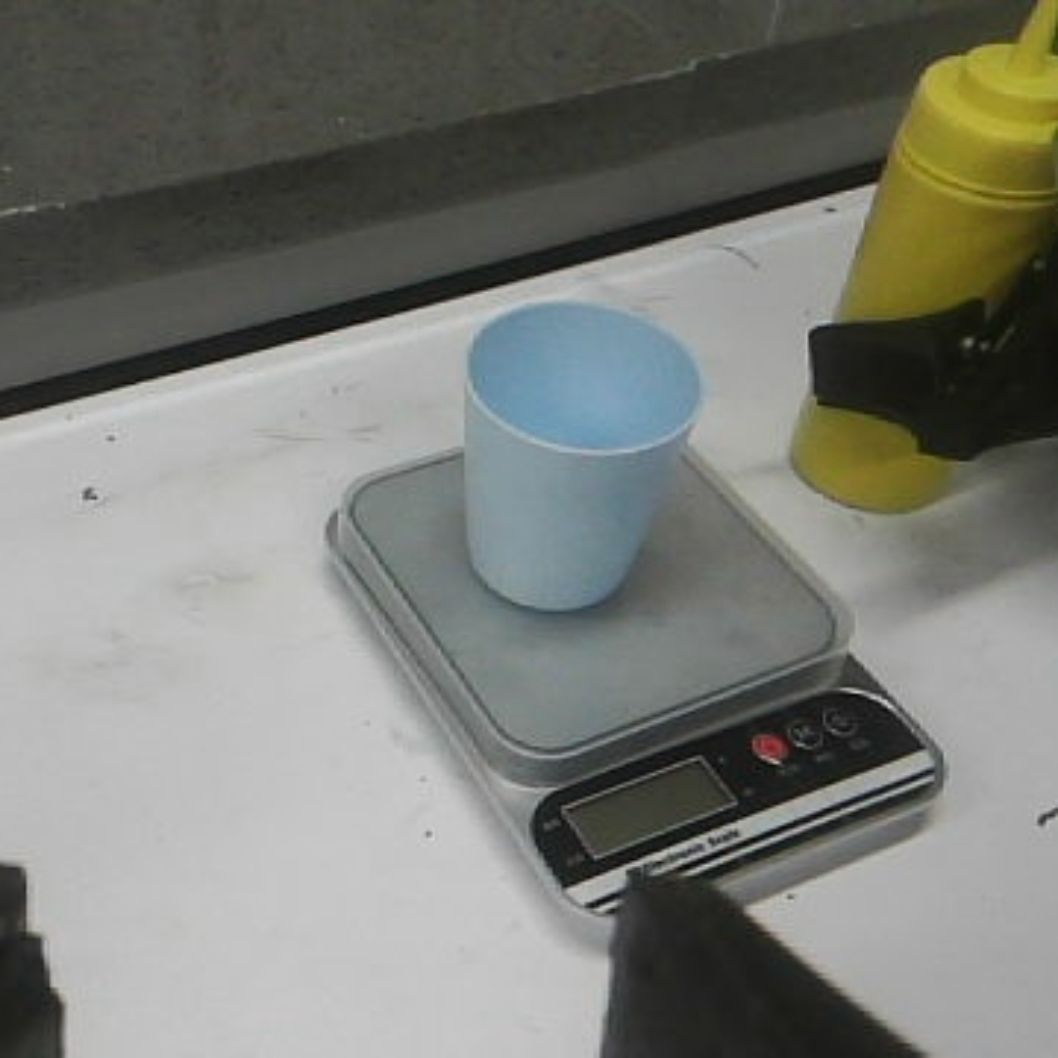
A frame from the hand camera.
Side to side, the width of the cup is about 0.07 m.
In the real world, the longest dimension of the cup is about 0.10 m.
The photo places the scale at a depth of 0.48 m.
